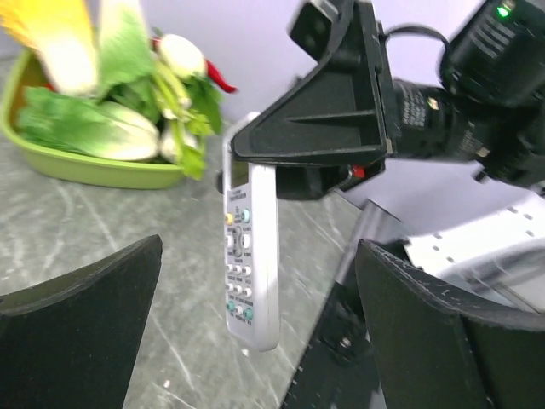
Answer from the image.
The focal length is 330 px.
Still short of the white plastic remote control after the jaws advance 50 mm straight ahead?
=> no
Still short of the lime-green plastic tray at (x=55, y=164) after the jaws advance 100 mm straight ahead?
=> yes
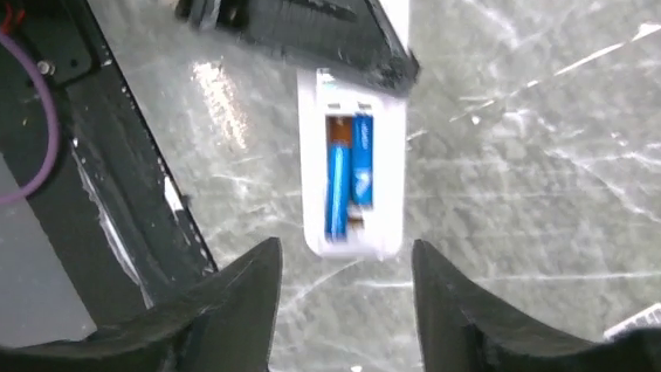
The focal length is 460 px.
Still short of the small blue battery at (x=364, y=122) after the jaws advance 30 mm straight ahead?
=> yes
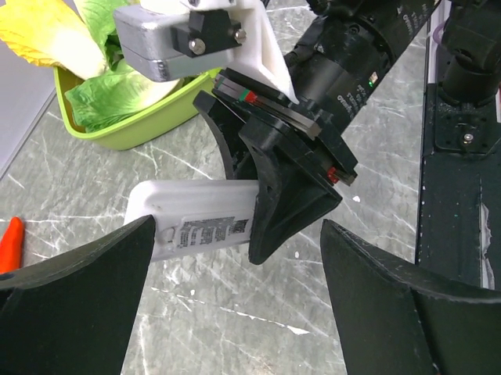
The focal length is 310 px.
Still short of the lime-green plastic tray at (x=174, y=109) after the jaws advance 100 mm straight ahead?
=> yes
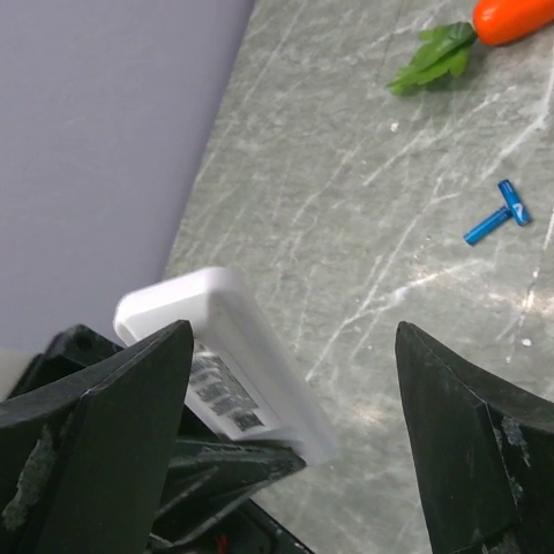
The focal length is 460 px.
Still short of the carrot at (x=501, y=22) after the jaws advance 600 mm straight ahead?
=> no
